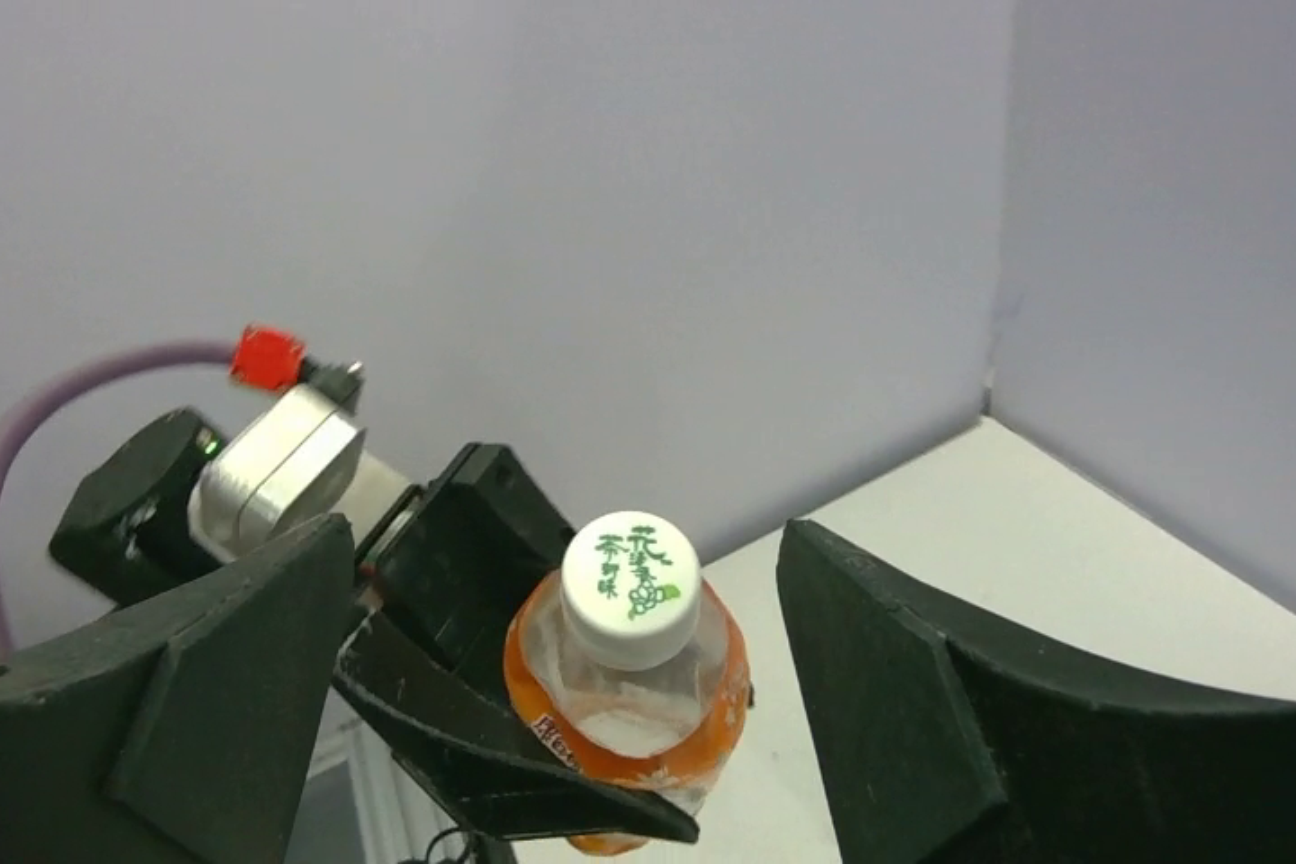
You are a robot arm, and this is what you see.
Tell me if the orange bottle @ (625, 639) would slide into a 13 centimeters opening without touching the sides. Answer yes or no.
yes
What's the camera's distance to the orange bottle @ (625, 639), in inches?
6.4 inches
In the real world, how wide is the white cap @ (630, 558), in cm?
2.9 centimeters
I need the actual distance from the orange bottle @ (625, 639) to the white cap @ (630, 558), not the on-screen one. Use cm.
1.7 centimeters
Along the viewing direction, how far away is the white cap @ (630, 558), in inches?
6.6 inches
